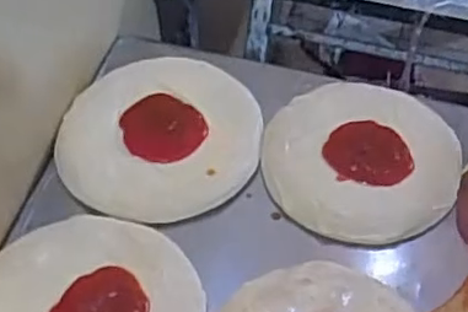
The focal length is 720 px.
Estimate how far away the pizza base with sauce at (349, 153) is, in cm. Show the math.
Edge pixels: (260, 163), (462, 163)
True size ≈ 20.5 cm
Apparent size = 462 − 260 = 202 px
Distance = focal length × true size ÷ apparent size = 720 × 20.5 ÷ 202 = 73.1 cm
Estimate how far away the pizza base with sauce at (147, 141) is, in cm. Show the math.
Edge pixels: (56, 141), (261, 141)
True size ≈ 20.6 cm
Apparent size = 261 − 56 = 205 px
Distance = focal length × true size ÷ apparent size = 720 × 20.6 ÷ 205 = 72.4 cm
